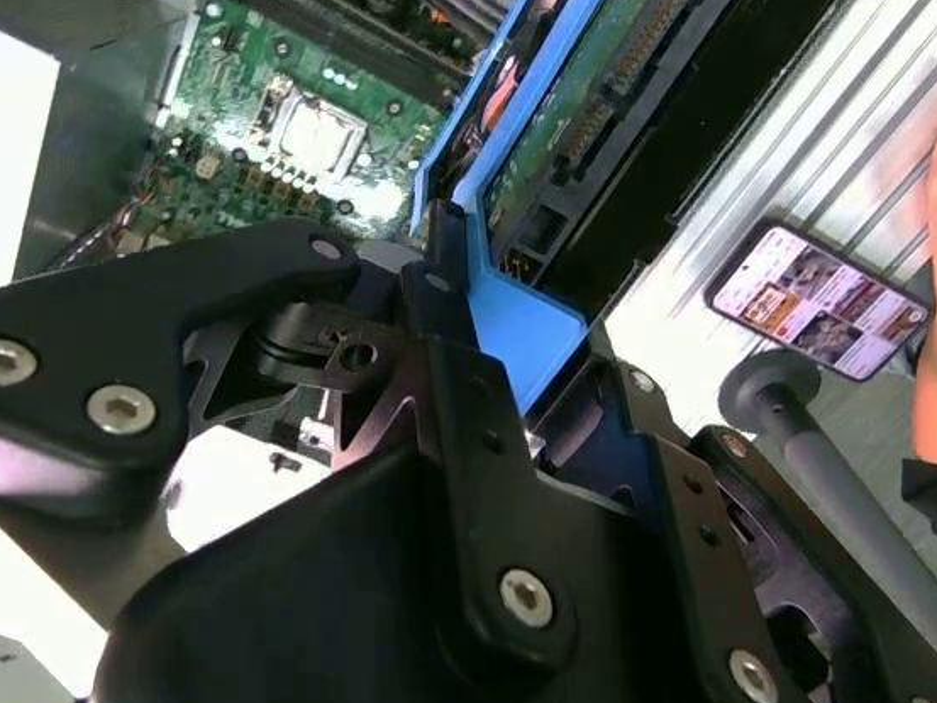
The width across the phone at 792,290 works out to 7.7 cm.
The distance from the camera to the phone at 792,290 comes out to 48.3 cm.
